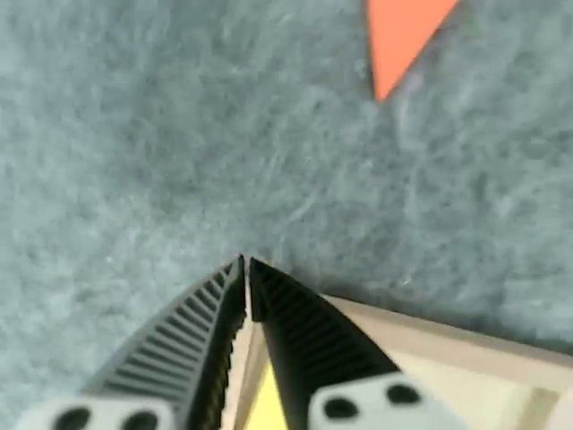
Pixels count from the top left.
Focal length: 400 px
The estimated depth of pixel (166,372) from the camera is 8 cm.
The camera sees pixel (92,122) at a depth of 13 cm.
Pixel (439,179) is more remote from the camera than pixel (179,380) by 4 cm.
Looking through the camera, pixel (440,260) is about 13 cm away.
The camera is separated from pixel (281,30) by 11 cm.
